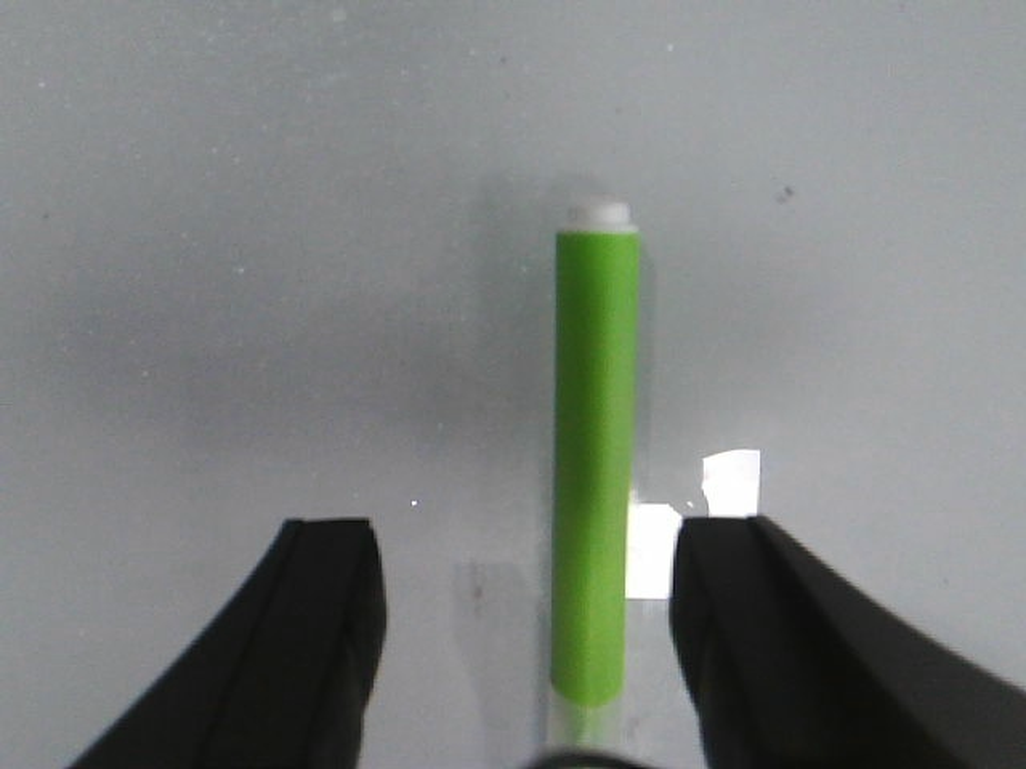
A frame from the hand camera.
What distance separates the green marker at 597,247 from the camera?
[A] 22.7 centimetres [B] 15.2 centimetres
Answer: [B] 15.2 centimetres
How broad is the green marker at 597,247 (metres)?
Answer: 0.016 metres
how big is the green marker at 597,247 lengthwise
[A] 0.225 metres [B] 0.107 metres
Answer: [B] 0.107 metres
